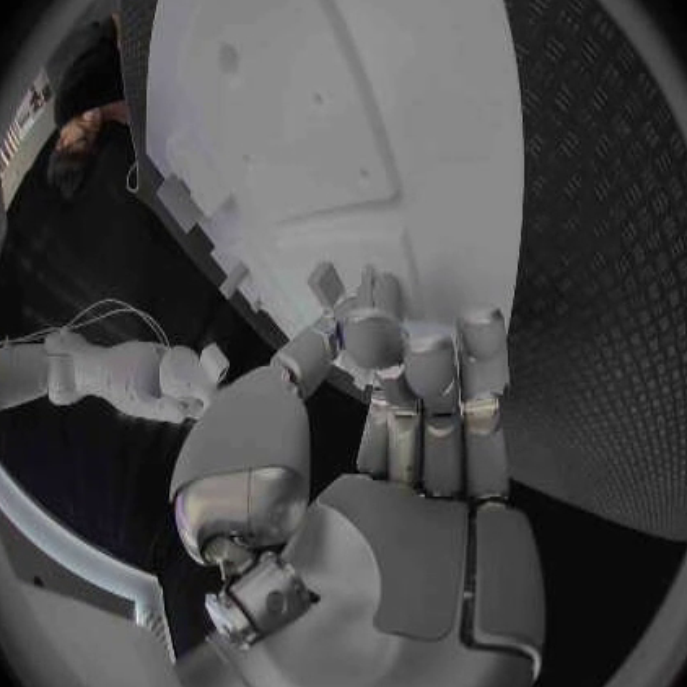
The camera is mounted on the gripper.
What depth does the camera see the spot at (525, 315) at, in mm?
Roughly 89 millimetres
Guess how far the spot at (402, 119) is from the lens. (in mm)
Roughly 64 millimetres
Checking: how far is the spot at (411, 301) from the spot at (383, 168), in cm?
Roughly 6.5 centimetres
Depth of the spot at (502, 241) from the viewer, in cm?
Roughly 7.2 centimetres
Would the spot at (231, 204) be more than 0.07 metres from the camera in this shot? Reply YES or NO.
YES
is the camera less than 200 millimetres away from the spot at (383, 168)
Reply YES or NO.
YES
